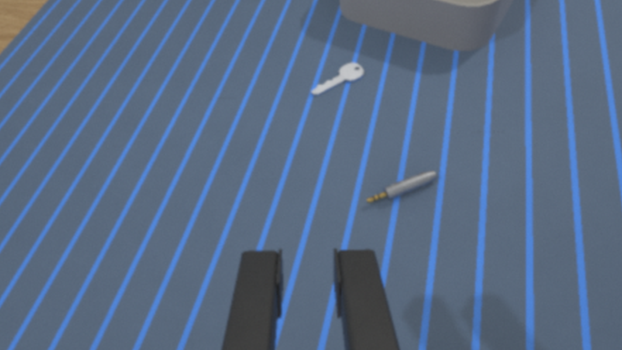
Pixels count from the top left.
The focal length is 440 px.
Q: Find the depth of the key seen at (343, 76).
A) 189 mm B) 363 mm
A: B
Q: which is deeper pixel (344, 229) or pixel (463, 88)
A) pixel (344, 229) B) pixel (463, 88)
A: B
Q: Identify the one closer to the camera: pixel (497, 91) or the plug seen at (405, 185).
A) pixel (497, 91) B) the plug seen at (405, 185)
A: B
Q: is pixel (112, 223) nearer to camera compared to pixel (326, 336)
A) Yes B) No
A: B
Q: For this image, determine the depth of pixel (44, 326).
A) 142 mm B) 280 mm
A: B
